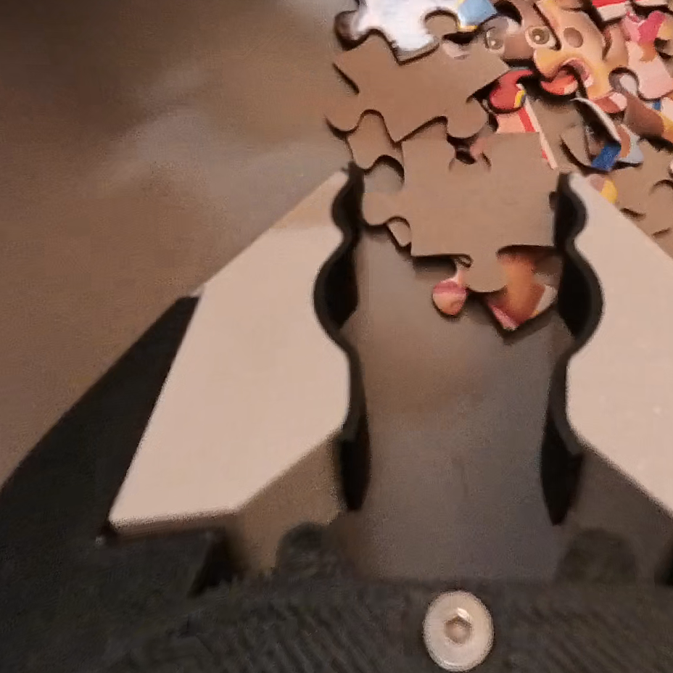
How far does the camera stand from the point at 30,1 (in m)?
0.158

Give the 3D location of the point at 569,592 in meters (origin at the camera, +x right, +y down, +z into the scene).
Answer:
(0.022, 0.023, 0.054)

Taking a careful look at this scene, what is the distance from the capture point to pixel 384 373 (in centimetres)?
14.9

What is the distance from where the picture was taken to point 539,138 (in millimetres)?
147

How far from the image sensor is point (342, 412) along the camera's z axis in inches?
3.08

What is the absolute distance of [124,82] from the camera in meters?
0.156

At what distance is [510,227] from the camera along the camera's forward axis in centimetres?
14.5

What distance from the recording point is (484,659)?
0.053 m

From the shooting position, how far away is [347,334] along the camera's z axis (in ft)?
0.491

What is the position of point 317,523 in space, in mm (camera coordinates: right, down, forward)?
(-1, 22, 79)

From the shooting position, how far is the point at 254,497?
2.82 inches
